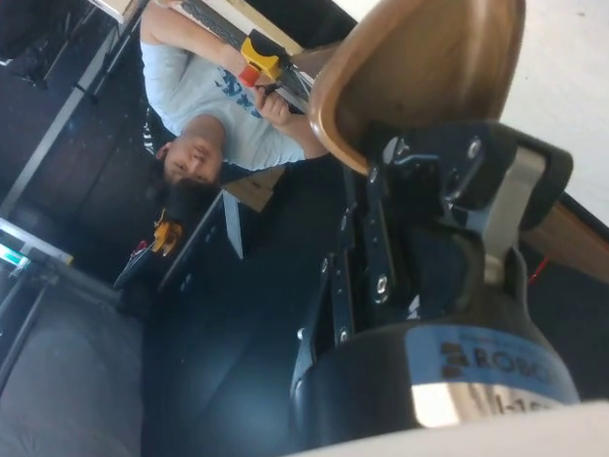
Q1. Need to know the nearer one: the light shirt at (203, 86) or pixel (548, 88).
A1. Pixel (548, 88).

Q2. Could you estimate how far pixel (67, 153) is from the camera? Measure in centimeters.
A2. 439.5 cm.

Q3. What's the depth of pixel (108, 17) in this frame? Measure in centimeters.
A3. 415.8 cm.

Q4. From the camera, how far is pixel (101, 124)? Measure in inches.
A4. 172.7 in.

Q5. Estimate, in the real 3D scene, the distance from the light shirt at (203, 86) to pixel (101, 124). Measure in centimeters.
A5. 289.6 cm.

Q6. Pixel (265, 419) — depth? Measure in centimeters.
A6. 238.0 cm.

